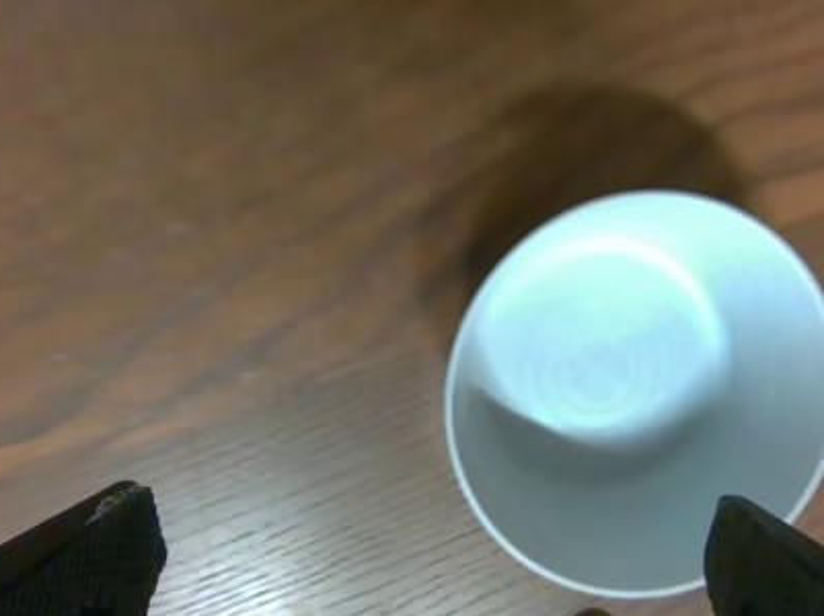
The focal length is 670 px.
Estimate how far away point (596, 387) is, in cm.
24.1
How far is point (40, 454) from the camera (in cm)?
22.7
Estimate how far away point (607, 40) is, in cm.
23.2
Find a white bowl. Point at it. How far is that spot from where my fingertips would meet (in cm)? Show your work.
Where the fingertips would meet: at (422, 545), depth ≈ 9.5 cm
White bowl: at (646, 368), depth ≈ 24.2 cm
Ahead = object depth − fingertip depth = 24.2 − 9.5 = 14.7 cm
Right of the fingertips ≈ 8.1 cm
Down from the fingertips ≈ -1.0 cm
Distance = √(ahead² + right² + down²) = √(14.7² + 8.1² + (-1.0)²) = 16.8 cm
